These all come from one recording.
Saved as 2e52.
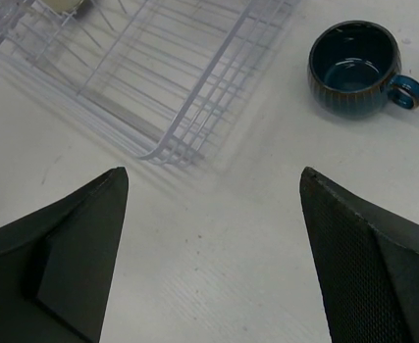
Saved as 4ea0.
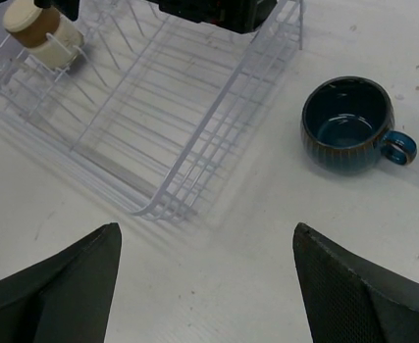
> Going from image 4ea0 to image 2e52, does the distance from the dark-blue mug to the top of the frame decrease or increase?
decrease
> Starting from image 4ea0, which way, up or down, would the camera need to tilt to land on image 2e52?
down
